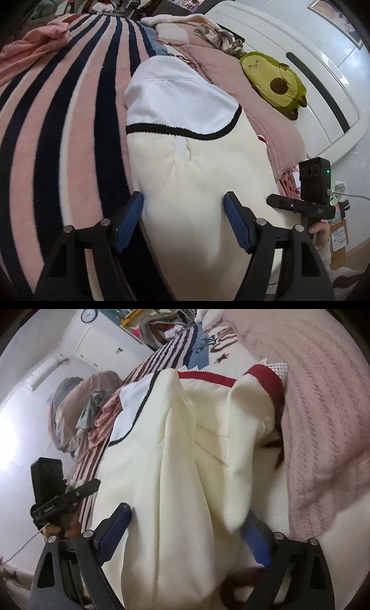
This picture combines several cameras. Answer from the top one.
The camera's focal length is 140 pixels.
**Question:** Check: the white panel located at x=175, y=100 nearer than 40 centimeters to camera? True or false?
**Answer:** true

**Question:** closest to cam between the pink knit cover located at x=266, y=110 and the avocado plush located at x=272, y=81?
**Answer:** the pink knit cover

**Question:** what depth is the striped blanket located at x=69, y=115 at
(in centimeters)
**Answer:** 13.1 centimeters

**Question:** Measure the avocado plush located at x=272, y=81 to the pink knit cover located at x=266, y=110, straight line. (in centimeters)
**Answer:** 23.1 centimeters

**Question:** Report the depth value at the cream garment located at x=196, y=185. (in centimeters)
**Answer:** 13.1 centimeters

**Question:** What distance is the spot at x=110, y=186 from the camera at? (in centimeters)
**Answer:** 12.4 centimeters

